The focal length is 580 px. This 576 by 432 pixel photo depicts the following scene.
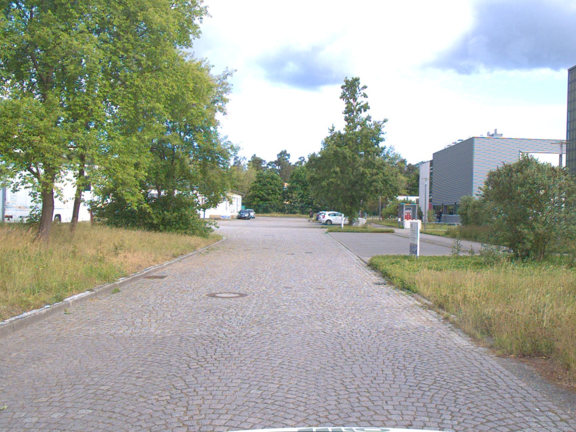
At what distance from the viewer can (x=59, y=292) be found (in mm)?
9938

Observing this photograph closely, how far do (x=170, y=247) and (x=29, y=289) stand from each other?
10.7m

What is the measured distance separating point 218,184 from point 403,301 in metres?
17.5

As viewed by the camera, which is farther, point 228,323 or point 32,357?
point 228,323

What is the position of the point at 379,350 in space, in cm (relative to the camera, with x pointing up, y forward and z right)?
(-145, 658, 104)

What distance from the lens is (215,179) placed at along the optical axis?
28.5 m

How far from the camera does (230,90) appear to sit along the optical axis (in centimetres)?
2819

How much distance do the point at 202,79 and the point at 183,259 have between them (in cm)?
589

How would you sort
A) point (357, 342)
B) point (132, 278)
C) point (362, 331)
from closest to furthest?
point (357, 342), point (362, 331), point (132, 278)

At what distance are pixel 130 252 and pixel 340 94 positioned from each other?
41815mm

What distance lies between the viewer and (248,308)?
31.6 feet

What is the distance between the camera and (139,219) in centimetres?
2724

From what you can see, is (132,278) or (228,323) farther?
(132,278)

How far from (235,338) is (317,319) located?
67.3 inches

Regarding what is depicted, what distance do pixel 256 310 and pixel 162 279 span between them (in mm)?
4829

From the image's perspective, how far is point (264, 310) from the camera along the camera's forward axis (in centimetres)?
924

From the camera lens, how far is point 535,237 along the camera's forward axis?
16680mm

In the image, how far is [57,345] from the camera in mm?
7002

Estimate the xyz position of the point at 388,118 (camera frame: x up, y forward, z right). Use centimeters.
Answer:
(891, 5537, 961)

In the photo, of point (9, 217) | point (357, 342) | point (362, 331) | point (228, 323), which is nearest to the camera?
point (357, 342)

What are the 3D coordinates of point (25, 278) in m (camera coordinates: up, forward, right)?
(-0.97, 9.67, -4.28)

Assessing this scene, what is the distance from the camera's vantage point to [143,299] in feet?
34.5

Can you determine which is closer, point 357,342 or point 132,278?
point 357,342
